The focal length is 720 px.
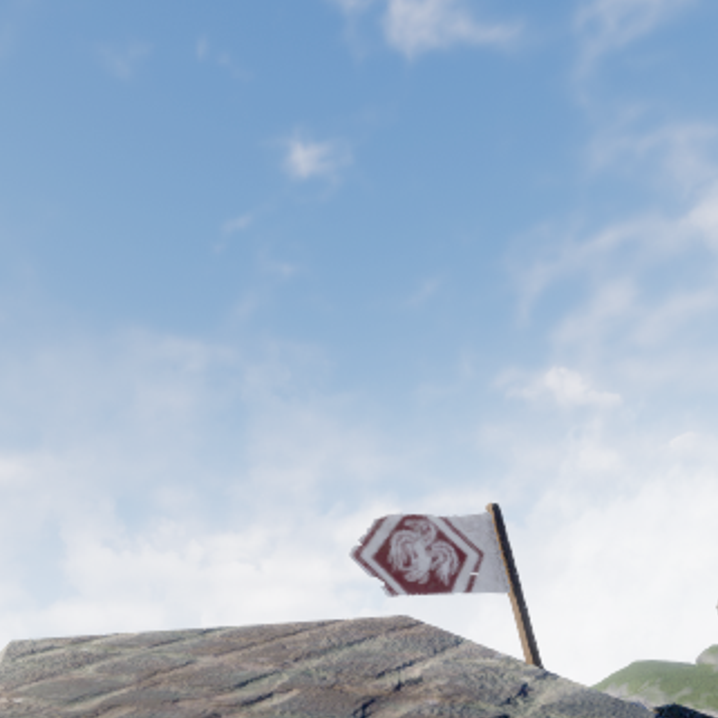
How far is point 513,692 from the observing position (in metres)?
1.52

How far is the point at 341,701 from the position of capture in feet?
4.65

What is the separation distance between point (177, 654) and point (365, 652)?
51 centimetres

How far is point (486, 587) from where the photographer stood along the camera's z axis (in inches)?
489

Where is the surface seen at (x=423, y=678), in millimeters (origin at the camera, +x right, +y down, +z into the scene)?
(143, 753, 1606)

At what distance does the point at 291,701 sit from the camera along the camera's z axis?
4.61 ft

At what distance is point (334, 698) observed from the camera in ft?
4.70

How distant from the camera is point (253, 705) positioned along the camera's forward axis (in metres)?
1.37

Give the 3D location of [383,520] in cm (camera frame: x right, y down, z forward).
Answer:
(35, 293, 1236)

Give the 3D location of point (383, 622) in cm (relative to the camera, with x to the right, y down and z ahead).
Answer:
(7, 88, 226)

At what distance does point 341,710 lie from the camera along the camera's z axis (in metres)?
1.36

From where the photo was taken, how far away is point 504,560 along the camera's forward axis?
12.8 m

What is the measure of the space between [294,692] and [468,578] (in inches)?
454

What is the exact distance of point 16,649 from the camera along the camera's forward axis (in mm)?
1796
